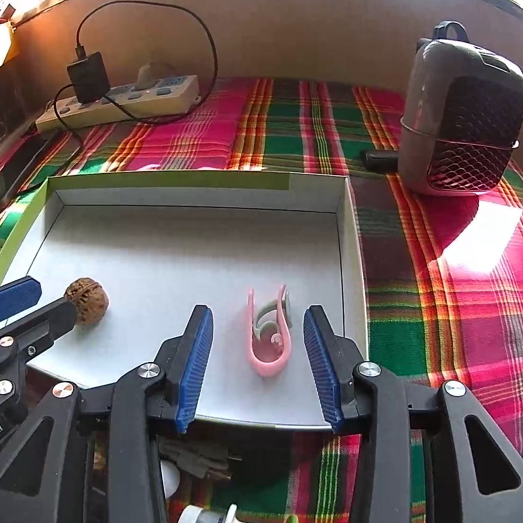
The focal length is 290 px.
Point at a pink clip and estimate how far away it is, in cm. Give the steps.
Location: (269, 345)
Edges: (248, 331), (289, 331)
Apparent size = 289 − 248 = 41 px
Physical size ≈ 2.0 cm
Depth = focal length × physical size / apparent size = 290 × 2.0 / 41 = 14.1 cm
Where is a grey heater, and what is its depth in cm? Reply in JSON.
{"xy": [465, 97], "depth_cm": 14.4}
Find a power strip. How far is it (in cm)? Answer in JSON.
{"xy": [174, 95], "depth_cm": 30.8}
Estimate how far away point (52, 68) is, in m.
0.376
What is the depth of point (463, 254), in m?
0.182
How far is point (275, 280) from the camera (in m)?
0.176
